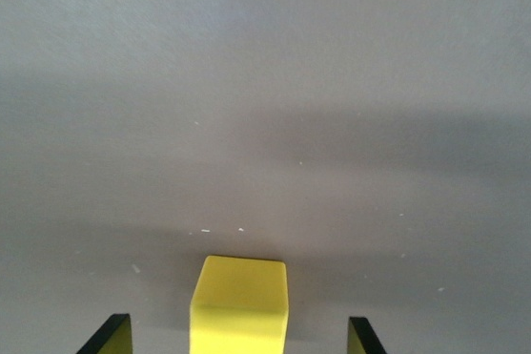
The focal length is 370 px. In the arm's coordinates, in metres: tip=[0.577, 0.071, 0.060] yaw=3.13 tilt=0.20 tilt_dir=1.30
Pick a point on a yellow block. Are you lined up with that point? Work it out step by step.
Yellow block: at (240, 297)
Spot straight below the gripper: (247, 295)
Offset right in the picture: about -0.004 m
Offset up in the picture: about -0.002 m
Picture right, in the arm's axes = (cos(yaw), sin(yaw)) = (cos(3.13), sin(3.13)) = (-1.000, 0.012)
Picture up, in the arm's axes = (-sin(yaw), cos(yaw)) = (-0.012, -1.000)
Move = offset right * picture right + offset up * picture up = -0.004 * (-1.000, 0.012) + (-0.002) * (-0.012, -1.000) = (0.004, 0.002) m
Goal = tip + move = (0.577, 0.071) + (0.004, 0.002) = (0.581, 0.073) m
Length of the move = sqrt(0.004^2 + 0.002^2) = 0.004 m
Lined up (within 0.02 m)? 0.004 < 0.02, so yes
